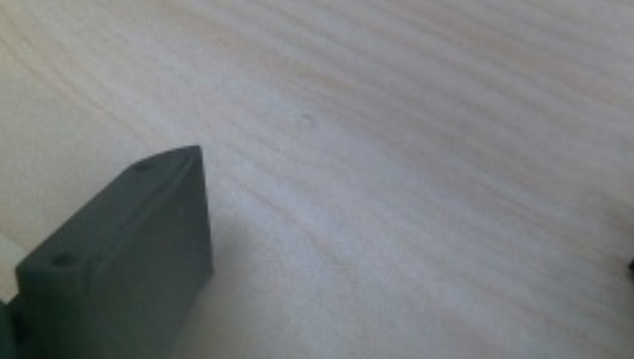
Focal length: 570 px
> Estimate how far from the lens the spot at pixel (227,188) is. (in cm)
approximately 11.3 centimetres
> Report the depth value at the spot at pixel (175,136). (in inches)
approximately 4.7 inches
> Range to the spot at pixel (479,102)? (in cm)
approximately 11.6 centimetres
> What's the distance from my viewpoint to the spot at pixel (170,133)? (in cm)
approximately 11.9 centimetres
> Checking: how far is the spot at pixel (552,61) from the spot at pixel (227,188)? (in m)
approximately 0.075 metres
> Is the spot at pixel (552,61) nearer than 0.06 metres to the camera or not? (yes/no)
no
